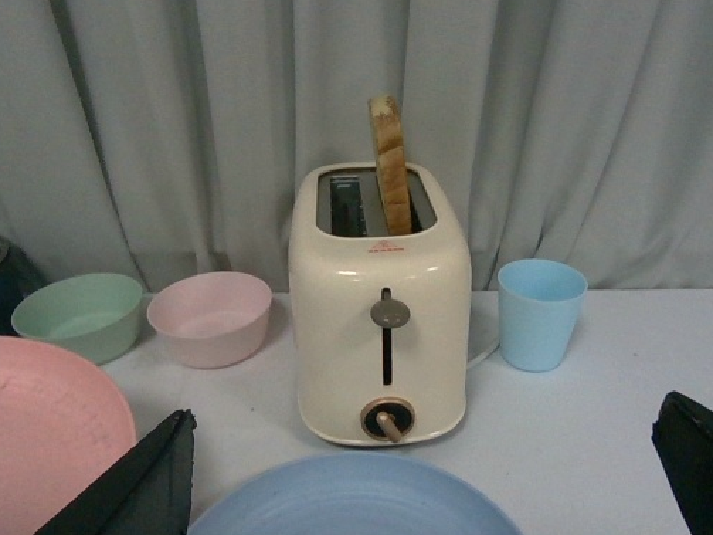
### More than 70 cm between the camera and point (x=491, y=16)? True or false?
False

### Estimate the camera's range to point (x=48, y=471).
Relative to the camera, point (x=48, y=471) sits at a depth of 38.1 cm.

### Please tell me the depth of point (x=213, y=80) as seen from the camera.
The range from the camera to point (x=213, y=80) is 48.5 cm.

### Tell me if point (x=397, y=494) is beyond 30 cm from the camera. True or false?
True

